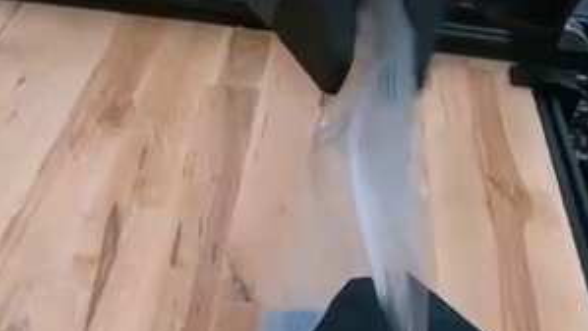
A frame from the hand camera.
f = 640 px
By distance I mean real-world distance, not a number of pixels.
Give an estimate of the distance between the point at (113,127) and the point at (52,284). approx. 14.3cm
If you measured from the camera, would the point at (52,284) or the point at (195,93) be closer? the point at (52,284)
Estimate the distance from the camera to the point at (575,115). approx. 60.9cm
